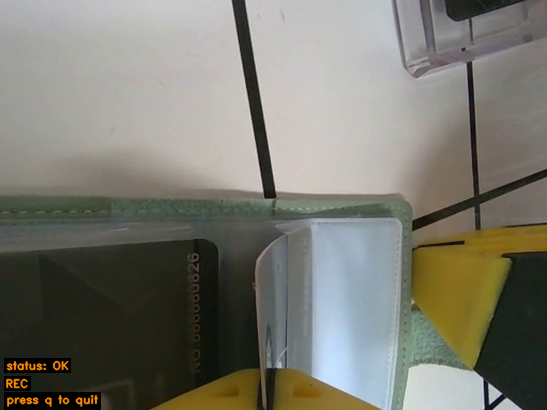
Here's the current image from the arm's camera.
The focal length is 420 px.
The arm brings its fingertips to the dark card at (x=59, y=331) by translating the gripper 4.2 centimeters left, 1.7 centimeters up and 0.1 centimeters back.
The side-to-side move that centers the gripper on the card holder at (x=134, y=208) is 3.0 centimeters left.
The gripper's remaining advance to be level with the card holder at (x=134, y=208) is 2.1 centimeters.
